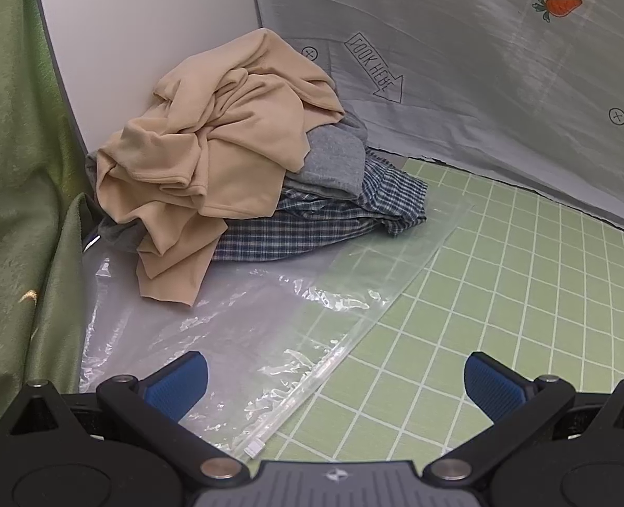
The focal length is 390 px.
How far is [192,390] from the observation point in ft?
0.400

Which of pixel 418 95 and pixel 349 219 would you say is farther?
pixel 418 95

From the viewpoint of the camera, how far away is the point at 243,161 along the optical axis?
0.368m

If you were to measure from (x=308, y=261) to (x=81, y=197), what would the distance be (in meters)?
0.280

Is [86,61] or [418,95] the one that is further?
[418,95]

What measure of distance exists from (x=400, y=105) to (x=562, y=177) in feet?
0.934

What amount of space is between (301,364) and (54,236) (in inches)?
12.85

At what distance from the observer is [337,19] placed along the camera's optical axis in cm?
55.0

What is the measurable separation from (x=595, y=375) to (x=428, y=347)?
17.6cm

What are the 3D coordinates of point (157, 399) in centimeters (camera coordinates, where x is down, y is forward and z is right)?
(4.1, 9.9, -4.4)

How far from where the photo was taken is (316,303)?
375 millimetres

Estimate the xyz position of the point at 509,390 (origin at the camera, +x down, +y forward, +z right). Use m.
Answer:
(0.039, 0.096, 0.056)

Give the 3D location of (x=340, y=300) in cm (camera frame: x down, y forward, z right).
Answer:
(4.6, 37.7, 2.7)

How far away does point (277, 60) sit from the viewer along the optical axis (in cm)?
43.6

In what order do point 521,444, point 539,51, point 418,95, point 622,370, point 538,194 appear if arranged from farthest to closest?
point 418,95
point 538,194
point 539,51
point 622,370
point 521,444

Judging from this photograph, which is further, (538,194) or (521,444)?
(538,194)

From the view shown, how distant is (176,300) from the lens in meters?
0.366

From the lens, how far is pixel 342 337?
0.345 m

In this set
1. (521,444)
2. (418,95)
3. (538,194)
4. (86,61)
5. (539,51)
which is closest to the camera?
(521,444)

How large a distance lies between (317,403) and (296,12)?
1.928 feet

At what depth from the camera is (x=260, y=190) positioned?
15.15 inches

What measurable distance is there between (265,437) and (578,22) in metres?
0.583

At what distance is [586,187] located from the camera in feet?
1.588
